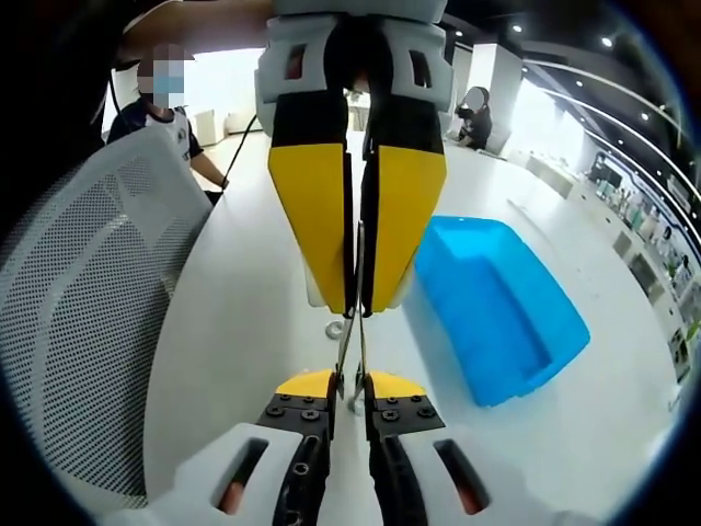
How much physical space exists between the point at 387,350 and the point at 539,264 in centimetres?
17.2

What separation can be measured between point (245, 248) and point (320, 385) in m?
0.18

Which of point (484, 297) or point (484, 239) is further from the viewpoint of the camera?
point (484, 239)

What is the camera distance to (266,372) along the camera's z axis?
137mm

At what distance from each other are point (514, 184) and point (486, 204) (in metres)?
0.32

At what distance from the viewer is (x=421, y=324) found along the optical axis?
178 millimetres

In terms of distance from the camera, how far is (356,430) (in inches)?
4.57

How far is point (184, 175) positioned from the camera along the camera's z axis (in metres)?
0.23

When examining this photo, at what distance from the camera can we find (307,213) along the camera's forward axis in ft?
0.19

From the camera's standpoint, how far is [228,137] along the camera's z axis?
11.292 ft

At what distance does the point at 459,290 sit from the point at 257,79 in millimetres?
169

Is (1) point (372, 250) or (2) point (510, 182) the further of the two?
(2) point (510, 182)

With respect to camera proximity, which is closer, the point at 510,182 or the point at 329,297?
the point at 329,297

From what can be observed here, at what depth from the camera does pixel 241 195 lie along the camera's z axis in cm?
30.6

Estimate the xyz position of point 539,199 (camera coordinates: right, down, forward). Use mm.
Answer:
(559, -205, 506)

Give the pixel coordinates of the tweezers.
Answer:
[360,330]

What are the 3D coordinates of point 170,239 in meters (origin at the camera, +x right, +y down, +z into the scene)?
(-0.210, -0.033, 0.204)

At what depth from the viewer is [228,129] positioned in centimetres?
337.9
